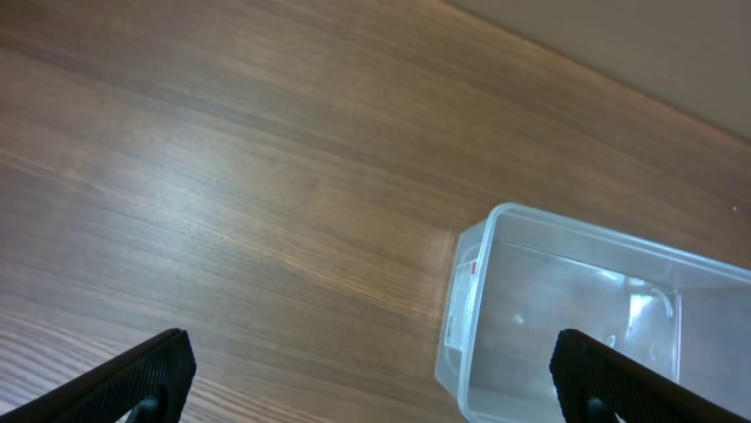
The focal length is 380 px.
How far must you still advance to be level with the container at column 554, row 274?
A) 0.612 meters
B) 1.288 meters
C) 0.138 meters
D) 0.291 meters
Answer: D)
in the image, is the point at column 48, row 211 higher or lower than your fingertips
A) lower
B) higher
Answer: B)
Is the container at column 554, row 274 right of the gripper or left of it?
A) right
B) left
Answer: A)
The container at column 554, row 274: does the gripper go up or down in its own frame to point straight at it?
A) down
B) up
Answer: A)
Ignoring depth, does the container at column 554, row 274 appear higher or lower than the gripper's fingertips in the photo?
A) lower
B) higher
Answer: B)
